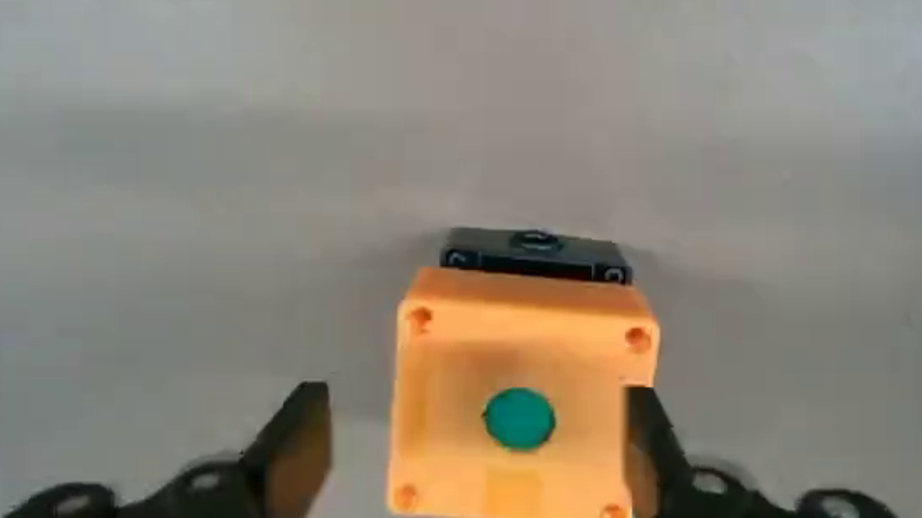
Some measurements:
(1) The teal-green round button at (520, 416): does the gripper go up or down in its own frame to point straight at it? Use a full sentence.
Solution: In the gripper's frame, the vertical direction toward the teal-green round button at (520, 416) is down.
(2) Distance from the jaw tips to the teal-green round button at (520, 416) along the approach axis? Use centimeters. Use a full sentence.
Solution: Depth-wise, along the approach, the teal-green round button at (520, 416) lies in front of the fingers by 3.7 cm.
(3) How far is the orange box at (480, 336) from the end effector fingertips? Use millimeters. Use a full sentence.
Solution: The separation between the fingertips and the orange box at (480, 336) measures 37 mm.
